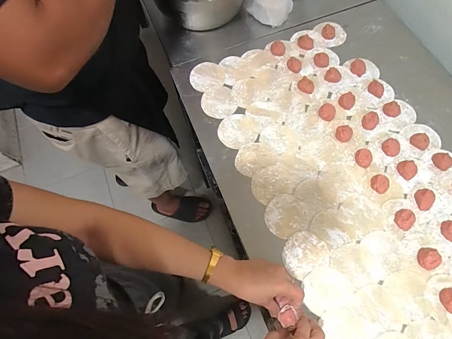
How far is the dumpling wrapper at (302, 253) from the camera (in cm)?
49.9
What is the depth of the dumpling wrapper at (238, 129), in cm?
59.3
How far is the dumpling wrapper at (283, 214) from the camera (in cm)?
52.1
